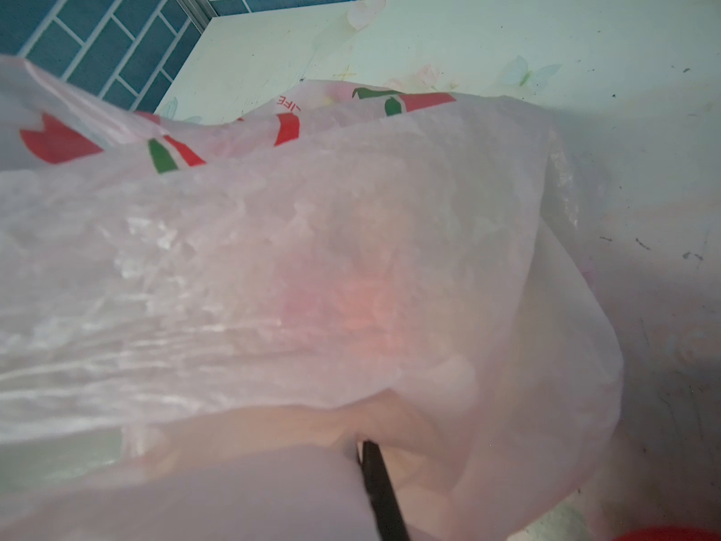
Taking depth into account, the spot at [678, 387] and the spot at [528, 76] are 10.1 inches apart.
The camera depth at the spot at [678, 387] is 7.0 inches.
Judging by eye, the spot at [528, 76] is 11.4 inches from the camera.
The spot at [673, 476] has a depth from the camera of 6.5 inches.
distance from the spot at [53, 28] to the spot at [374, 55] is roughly 17.1 inches
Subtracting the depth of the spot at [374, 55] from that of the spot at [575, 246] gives -6.1 inches.
